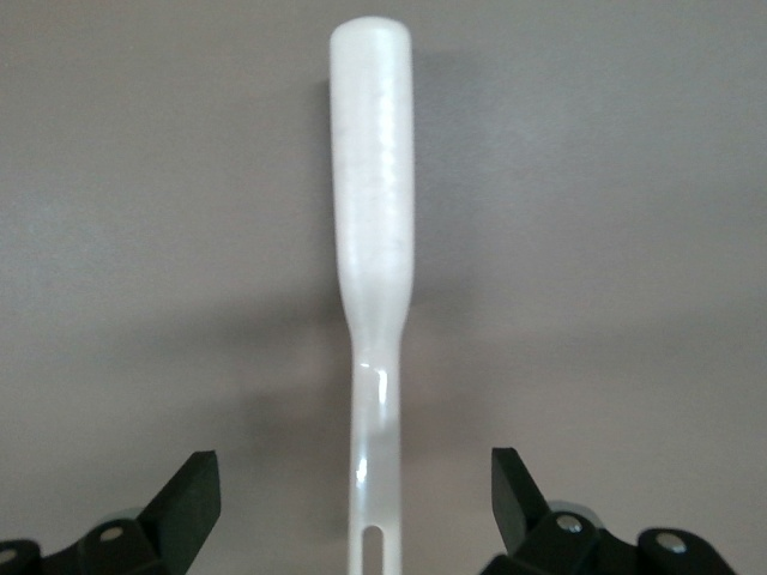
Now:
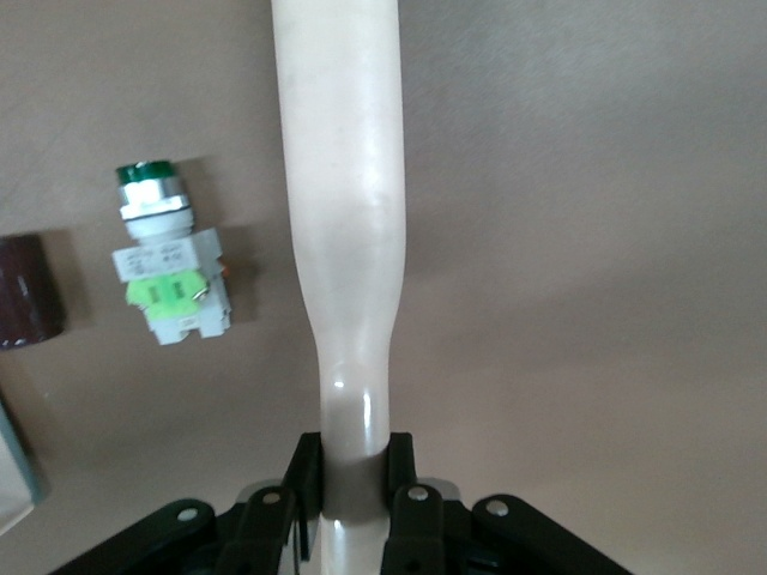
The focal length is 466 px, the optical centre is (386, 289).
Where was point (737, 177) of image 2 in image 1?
[250, 356]
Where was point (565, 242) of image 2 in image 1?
[128, 394]
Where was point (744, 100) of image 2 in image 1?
[244, 302]
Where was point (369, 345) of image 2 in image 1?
moved
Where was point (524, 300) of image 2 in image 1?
[102, 435]
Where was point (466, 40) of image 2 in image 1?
[44, 248]
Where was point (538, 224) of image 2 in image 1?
[107, 379]
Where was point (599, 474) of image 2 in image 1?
out of view
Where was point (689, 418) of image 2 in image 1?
[247, 541]
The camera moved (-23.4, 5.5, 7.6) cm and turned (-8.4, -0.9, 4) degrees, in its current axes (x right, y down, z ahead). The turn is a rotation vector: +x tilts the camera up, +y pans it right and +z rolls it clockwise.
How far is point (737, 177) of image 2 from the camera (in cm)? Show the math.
In image 1: (250, 356)
Lens distortion: small
Corrected for the turn = (250, 356) rotated by (8.4, 0.9, -4) degrees = (262, 296)
Shift in x = 262 - 737 = -475 px
Pixels from centre = 262 - 386 = -124 px
Depth = (focal length × move right - pixels from centre × move ahead) / shift = (466 × (-23.4) - (-124) × 7.6) / (-475) = (-10904.4 - (-942.4)) / (-475) = -9962 / (-475) = 21.0 cm
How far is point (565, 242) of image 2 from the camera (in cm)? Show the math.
In image 1: (128, 394)
Lens distortion: small
Corrected for the turn = (128, 394) rotated by (8.4, 0.9, -4) degrees = (149, 340)
Shift in x = 149 - 565 = -416 px
Pixels from centre = 149 - 386 = -237 px
Depth = (focal length × move right - pixels from centre × move ahead) / shift = (466 × (-23.4) - (-237) × 7.6) / (-416) = (-10904.4 - (-1801.2)) / (-416) = -9103.2 / (-416) = 21.9 cm
